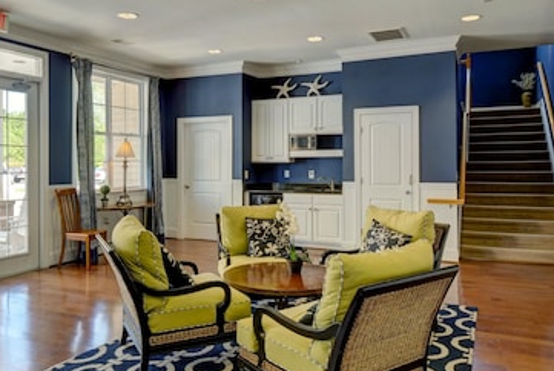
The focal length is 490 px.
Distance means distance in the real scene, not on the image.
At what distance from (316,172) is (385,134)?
5.23 feet

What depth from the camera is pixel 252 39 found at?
20.8 feet

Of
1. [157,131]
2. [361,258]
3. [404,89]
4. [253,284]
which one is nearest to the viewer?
[361,258]

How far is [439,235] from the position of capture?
13.2 ft

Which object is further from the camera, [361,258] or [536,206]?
[536,206]

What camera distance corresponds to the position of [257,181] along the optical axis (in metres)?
8.46

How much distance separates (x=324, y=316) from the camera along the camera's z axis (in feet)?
7.29

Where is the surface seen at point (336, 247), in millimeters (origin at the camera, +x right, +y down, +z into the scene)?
(869, 923, 7462)

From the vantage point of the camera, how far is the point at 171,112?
8.43 meters

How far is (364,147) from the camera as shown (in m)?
7.09

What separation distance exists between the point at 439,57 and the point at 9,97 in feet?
17.8

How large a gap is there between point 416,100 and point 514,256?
237 cm

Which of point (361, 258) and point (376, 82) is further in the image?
point (376, 82)

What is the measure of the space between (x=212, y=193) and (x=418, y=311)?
6118 millimetres

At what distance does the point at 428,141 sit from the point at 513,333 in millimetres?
3299

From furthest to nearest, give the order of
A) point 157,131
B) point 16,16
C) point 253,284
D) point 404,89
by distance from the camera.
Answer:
point 157,131 > point 404,89 > point 16,16 > point 253,284

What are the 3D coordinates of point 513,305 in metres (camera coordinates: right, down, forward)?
(2.11, 1.08, 4.66)

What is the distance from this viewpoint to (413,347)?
2495 millimetres

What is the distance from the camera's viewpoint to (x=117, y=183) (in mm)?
7486

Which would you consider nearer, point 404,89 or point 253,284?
point 253,284

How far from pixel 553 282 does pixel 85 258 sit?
216 inches

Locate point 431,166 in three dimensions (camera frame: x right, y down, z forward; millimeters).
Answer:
(2043, -262, 6766)

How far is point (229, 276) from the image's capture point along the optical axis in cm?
352
